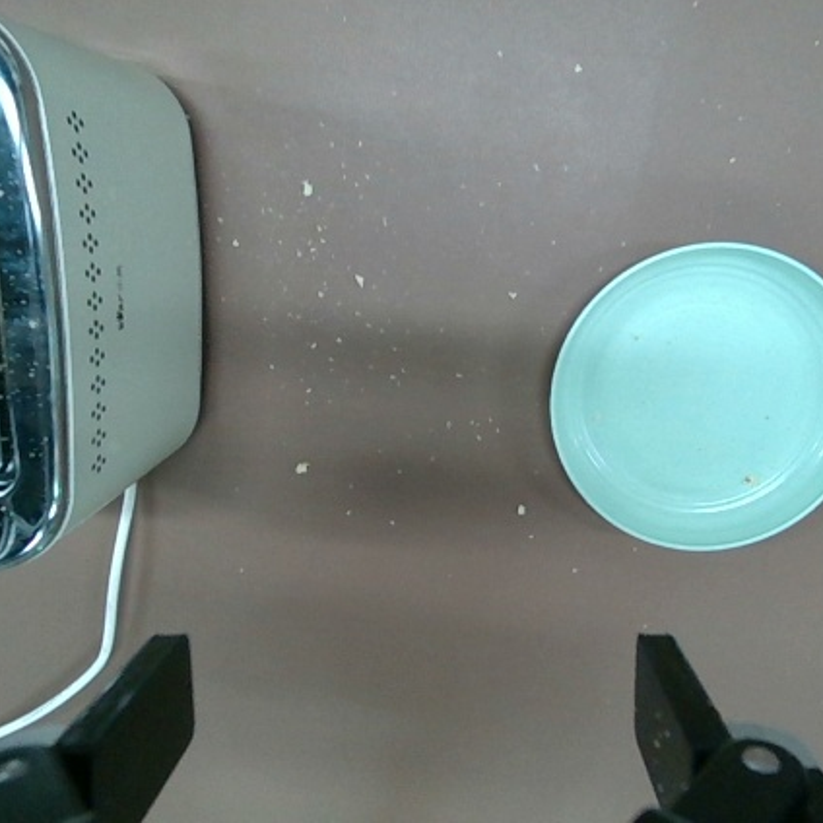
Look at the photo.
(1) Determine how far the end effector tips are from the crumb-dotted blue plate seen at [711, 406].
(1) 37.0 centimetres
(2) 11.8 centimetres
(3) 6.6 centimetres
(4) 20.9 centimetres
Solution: (1)
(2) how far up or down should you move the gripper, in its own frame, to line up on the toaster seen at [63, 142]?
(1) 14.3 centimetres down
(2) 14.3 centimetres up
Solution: (2)
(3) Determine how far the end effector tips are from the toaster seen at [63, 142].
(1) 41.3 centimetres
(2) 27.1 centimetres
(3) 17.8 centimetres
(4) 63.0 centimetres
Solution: (2)
